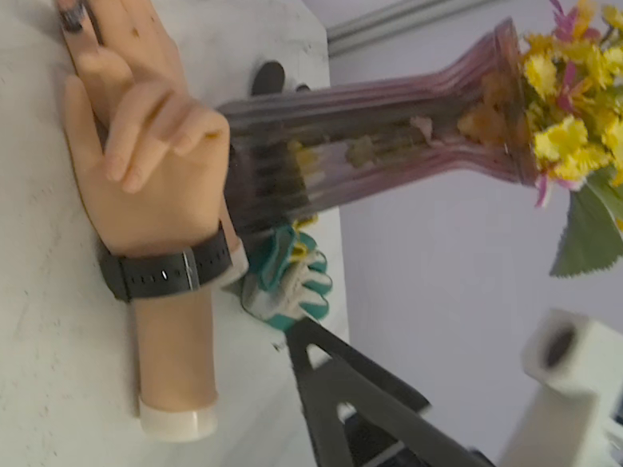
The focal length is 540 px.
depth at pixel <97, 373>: 29.7 centimeters
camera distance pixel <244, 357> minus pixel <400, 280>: -30.5 centimeters
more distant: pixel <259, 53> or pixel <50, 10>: pixel <259, 53>
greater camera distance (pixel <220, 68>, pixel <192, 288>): pixel <220, 68>
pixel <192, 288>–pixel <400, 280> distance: 49.4 centimeters
